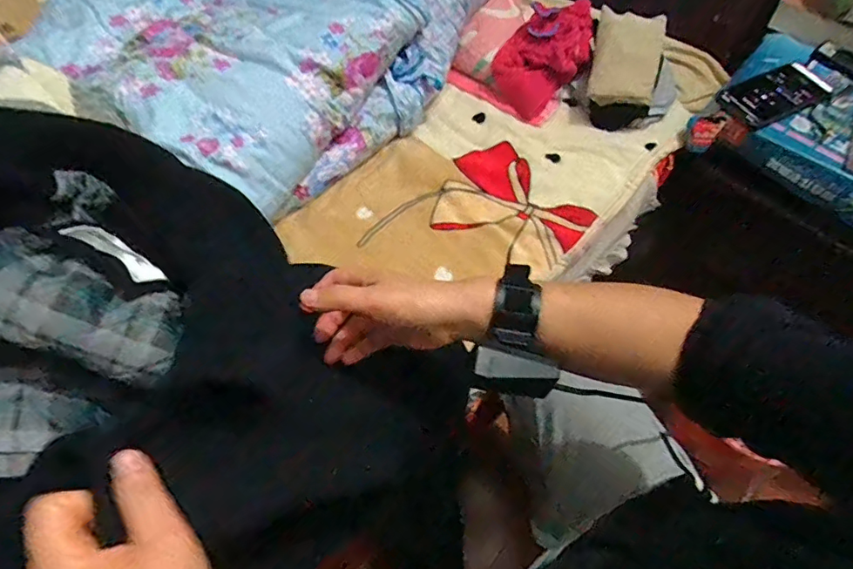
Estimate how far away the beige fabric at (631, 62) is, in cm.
74.9
